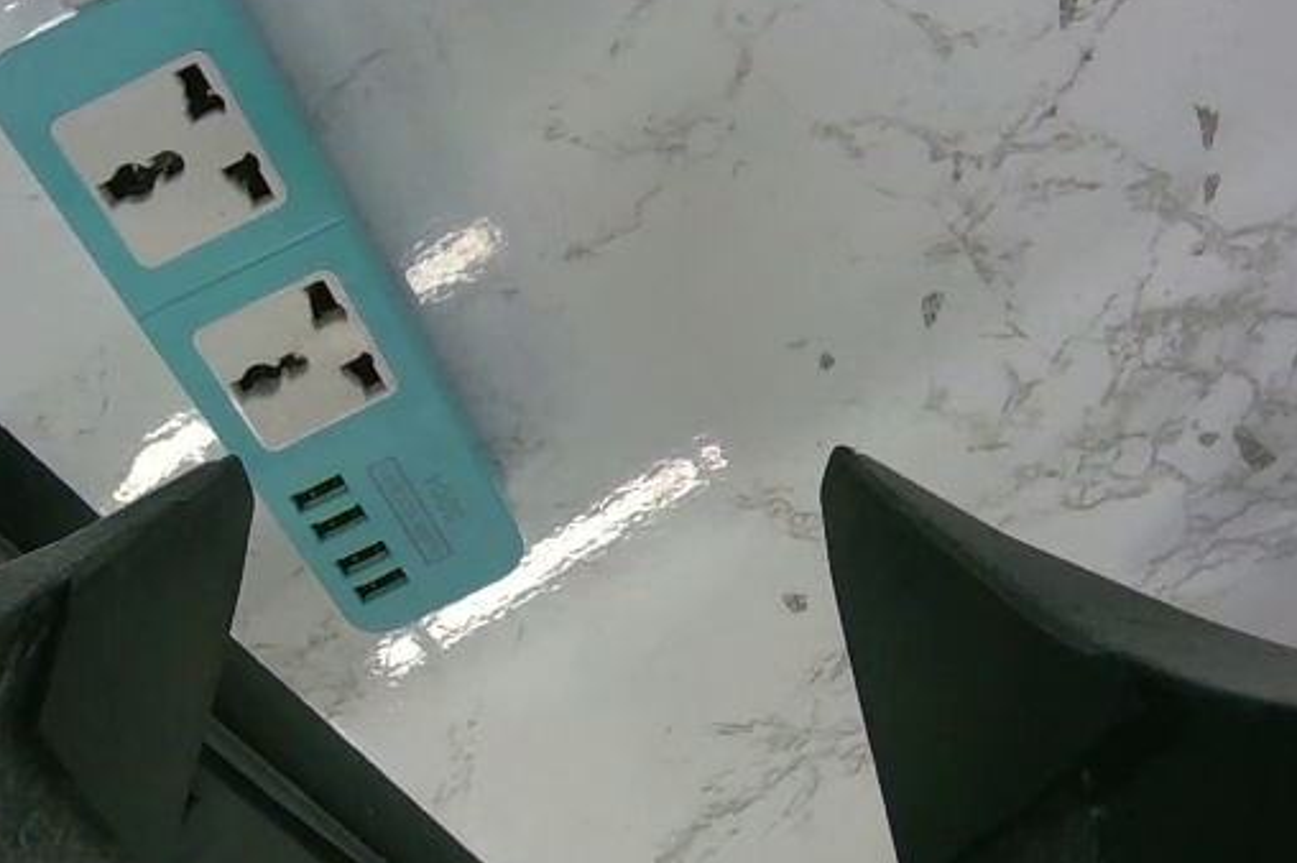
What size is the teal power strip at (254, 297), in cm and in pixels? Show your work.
Physical size ≈ 15.6 cm
Opposite edges: (89, 7), (431, 608)
Size in the image = √((431 − 89)² + (608 − 7)²) = 691 px
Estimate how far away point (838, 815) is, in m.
0.375
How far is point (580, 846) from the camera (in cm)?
35.2
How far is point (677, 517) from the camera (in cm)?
29.7
